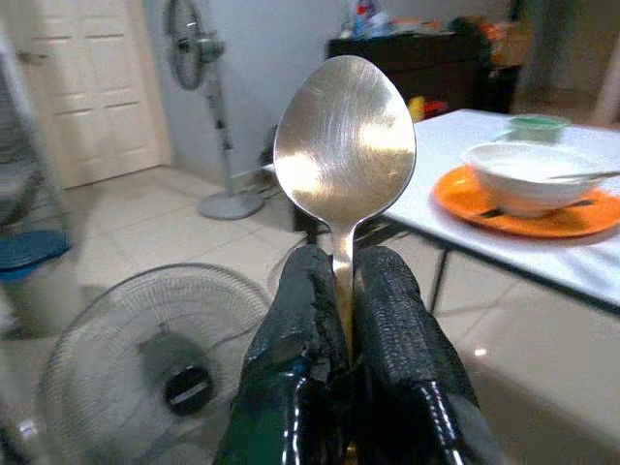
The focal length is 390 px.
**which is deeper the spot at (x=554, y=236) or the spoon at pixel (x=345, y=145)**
The spot at (x=554, y=236) is the more distant one.

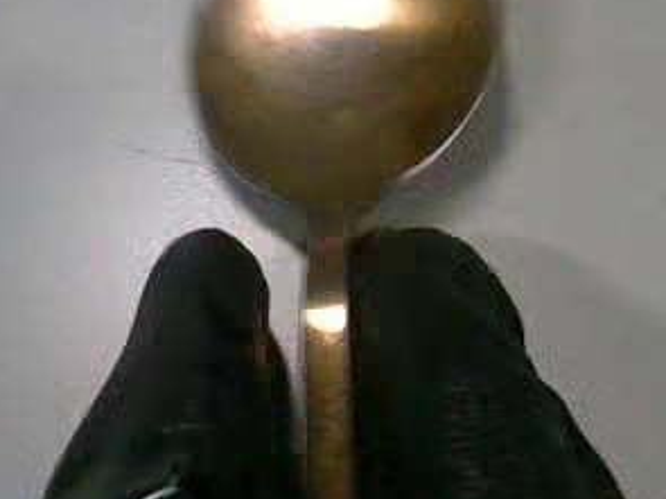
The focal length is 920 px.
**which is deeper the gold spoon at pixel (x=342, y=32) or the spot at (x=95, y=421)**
The gold spoon at pixel (x=342, y=32) is the more distant one.

